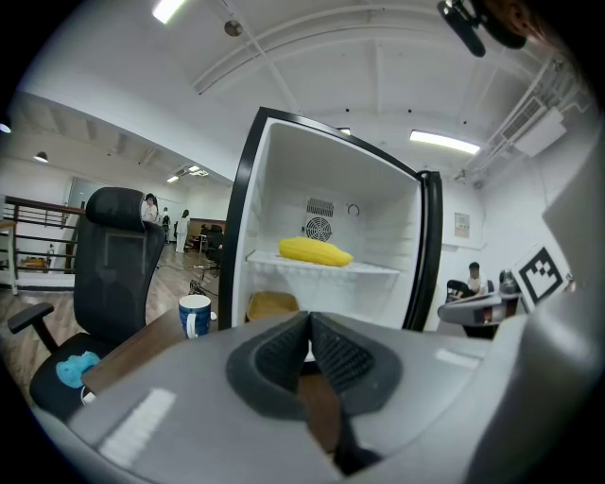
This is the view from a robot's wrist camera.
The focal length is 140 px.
Q: How far off is the corn @ 315,250 from the blue mug @ 195,316? Round it.
A: 30 cm.
Q: does the camera sit more than 60 cm from the corn @ 315,250
(Y/N)
A: N.
Q: the depth at the point at 251,178? Round it.
A: 19 cm.
